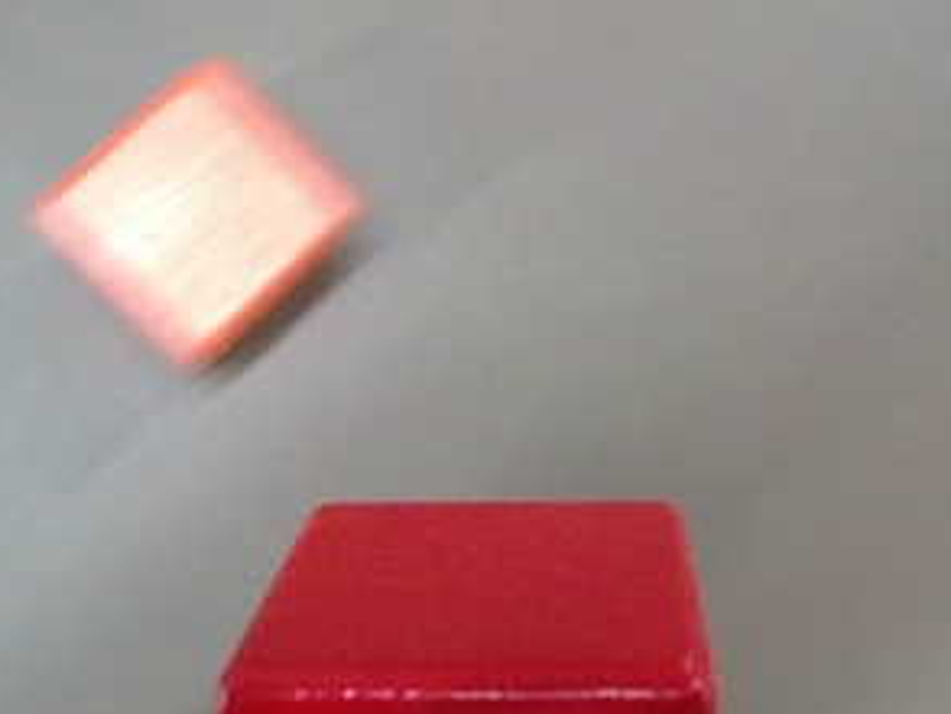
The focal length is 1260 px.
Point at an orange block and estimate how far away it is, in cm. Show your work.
Pixel: (199, 215)
Edge pixels: (121, 130), (281, 296)
Apparent size = √((281 − 121)² + (296 − 130)²) = 231 px
Actual size ≈ 5.1 cm
Distance = focal length × actual size ÷ apparent size = 1260 × 5.1 ÷ 231 = 27.8 cm
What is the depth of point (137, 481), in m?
0.318
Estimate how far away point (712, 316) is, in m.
0.363
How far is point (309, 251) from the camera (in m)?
0.288
